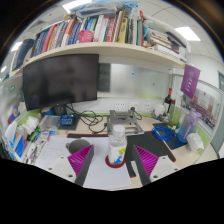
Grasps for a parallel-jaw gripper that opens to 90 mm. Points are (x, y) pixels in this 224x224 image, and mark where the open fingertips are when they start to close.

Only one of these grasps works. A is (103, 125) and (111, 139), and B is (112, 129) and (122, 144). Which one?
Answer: B

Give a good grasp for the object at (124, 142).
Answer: [[107, 136], [128, 133]]

